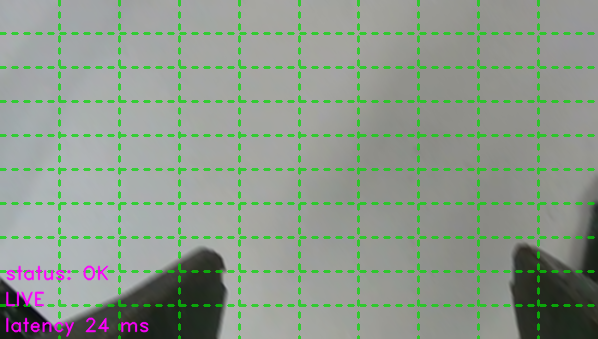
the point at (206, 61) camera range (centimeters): 45.3
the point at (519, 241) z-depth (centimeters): 34.4
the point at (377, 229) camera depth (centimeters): 37.7
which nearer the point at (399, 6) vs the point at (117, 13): point at (399, 6)
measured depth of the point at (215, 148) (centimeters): 43.2
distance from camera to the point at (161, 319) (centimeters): 10.6
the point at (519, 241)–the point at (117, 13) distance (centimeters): 34.6
